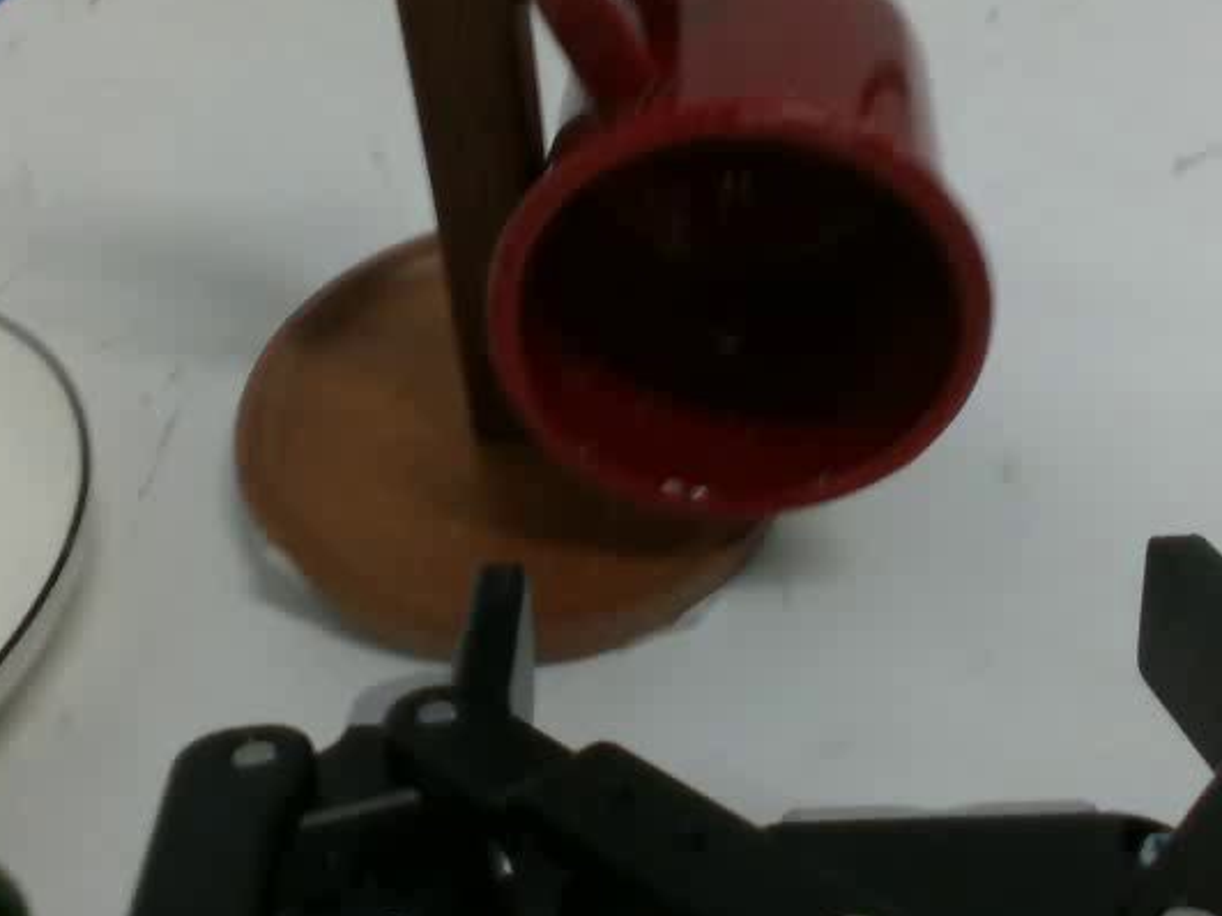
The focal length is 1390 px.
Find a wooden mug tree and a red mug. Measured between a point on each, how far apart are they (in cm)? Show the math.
Wooden mug tree: pixel (392, 475), depth ≈ 34.5 cm
Red mug: pixel (744, 295), depth ≈ 35.5 cm
Offset in the image plane ≈ 10.0 cm
Depth offset = 35.5 - 34.5 = 1.0 cm
Straight-line distance = sqrt(offset in the image plane^2 + depth offset^2) = sqrt(10.0^2 + 1.0^2) = 10.0 cm
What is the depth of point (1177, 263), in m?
0.41
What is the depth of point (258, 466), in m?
0.34
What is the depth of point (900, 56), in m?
0.28
